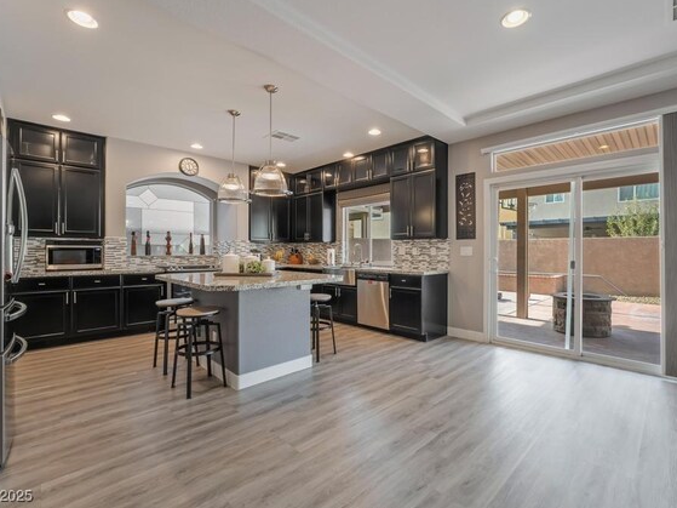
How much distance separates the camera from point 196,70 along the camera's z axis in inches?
125

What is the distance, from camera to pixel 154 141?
5234 mm

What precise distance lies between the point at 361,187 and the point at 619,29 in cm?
400

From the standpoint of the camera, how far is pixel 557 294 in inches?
161

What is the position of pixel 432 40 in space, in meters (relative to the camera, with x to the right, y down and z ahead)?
(0.72, -1.62, 2.63)

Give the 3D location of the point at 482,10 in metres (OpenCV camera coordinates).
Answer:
(0.96, -1.62, 2.29)

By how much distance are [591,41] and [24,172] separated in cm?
617

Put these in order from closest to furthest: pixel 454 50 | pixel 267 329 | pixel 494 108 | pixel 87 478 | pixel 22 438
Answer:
pixel 87 478 < pixel 22 438 < pixel 454 50 < pixel 267 329 < pixel 494 108

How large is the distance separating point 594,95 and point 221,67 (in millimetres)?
3483

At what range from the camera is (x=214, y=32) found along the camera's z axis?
2389 millimetres

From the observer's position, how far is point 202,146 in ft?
17.9

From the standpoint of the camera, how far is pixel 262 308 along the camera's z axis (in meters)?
3.23

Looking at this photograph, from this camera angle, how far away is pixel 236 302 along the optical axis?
309cm

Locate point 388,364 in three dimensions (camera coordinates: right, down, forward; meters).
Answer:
(0.53, 1.16, 3.67)

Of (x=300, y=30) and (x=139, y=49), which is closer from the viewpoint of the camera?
(x=300, y=30)

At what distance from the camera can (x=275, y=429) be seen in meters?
2.37

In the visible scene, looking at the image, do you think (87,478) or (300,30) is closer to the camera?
(87,478)

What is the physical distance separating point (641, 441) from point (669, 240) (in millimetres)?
2005

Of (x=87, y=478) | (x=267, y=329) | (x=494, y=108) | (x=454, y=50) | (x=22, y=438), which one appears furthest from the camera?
(x=494, y=108)

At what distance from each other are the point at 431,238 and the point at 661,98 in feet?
8.87

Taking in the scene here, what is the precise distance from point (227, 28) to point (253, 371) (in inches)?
105

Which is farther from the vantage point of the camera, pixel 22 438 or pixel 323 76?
pixel 323 76
